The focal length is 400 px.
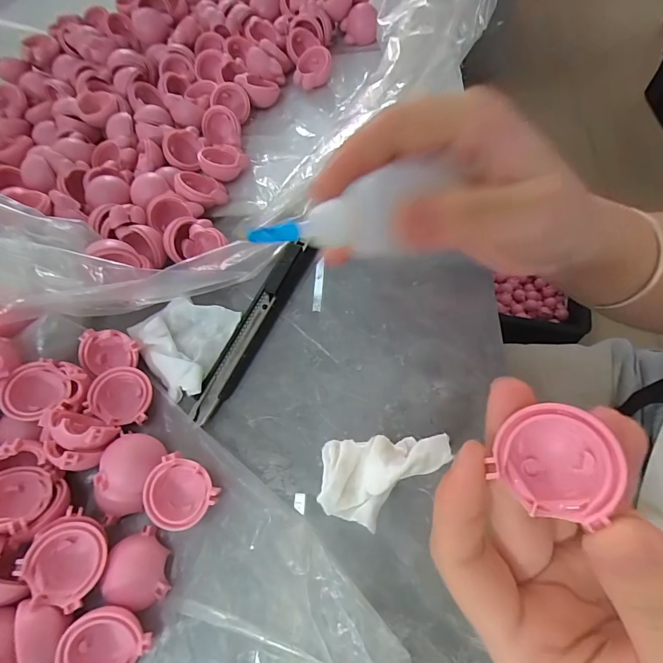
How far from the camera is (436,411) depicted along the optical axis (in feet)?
0.649

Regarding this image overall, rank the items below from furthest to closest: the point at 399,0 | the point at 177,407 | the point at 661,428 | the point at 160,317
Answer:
the point at 399,0 → the point at 661,428 → the point at 160,317 → the point at 177,407

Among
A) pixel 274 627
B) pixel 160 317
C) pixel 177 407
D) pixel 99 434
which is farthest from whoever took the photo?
pixel 160 317

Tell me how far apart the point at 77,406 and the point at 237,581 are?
0.116 metres

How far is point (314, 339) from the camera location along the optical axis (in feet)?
0.732

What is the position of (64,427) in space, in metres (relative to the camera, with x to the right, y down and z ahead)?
(-0.119, 0.043, 0.178)

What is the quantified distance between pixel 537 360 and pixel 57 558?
36.4 centimetres

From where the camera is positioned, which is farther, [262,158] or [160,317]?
[262,158]

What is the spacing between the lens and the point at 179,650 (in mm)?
161

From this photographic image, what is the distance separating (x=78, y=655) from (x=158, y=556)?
41 mm

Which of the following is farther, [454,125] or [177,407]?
[177,407]

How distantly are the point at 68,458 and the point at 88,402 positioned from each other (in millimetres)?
30

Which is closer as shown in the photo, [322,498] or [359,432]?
[322,498]

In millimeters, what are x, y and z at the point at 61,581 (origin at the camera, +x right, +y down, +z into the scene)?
(-111, 103, 164)

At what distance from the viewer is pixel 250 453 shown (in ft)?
0.645

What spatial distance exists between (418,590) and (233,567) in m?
0.078

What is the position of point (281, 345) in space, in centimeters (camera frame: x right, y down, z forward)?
(-2.8, 0.8, 22.3)

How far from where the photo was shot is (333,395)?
0.207 metres

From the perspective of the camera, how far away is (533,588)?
0.125 metres

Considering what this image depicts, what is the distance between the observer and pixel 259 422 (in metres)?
0.204

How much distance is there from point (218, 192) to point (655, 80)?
1.725 m

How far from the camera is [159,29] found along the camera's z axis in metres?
0.342

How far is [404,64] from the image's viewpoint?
11.07 inches
